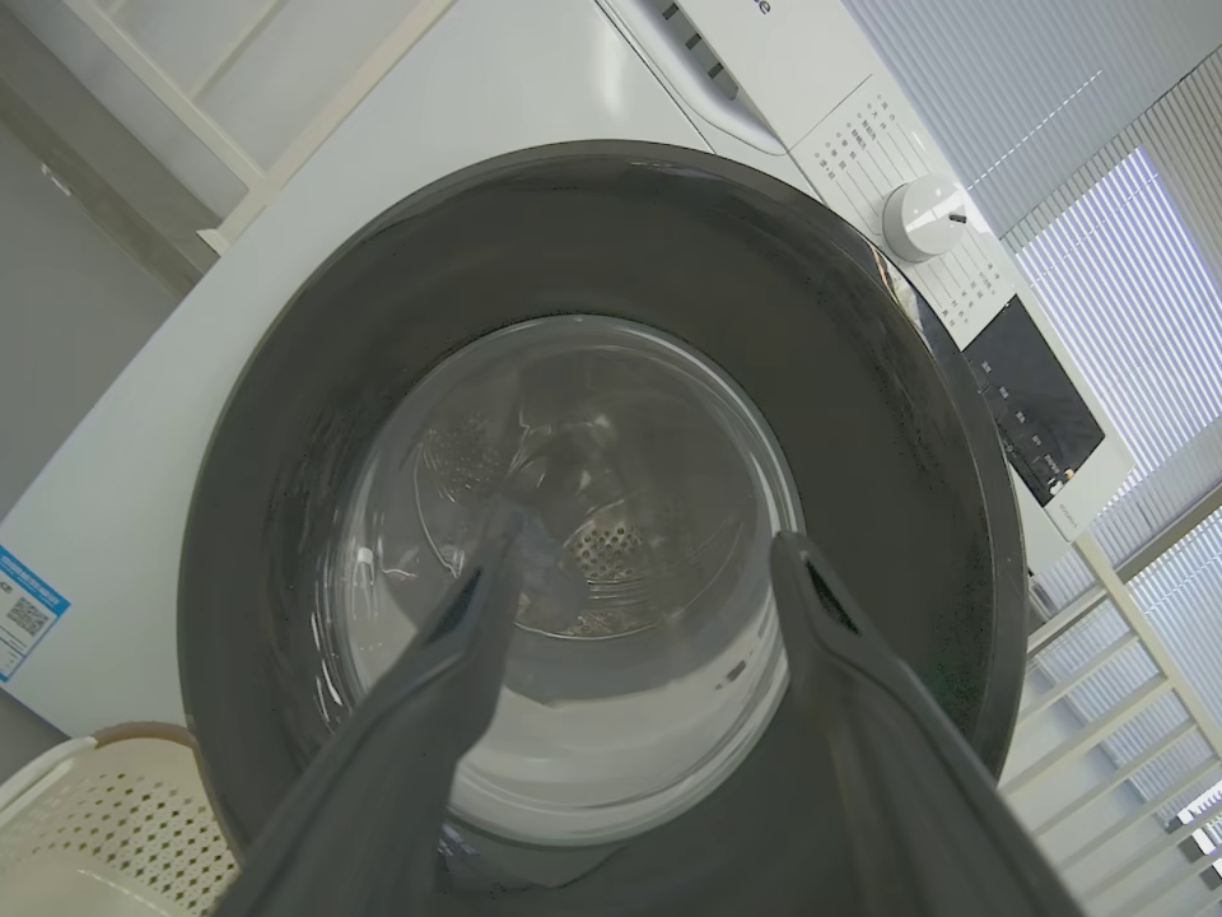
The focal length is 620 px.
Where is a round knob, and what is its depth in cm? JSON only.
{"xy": [927, 218], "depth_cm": 39.7}
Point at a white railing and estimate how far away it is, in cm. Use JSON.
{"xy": [1148, 864], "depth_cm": 146.5}
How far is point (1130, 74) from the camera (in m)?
1.149
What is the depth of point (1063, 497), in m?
0.472
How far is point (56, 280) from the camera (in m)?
0.765
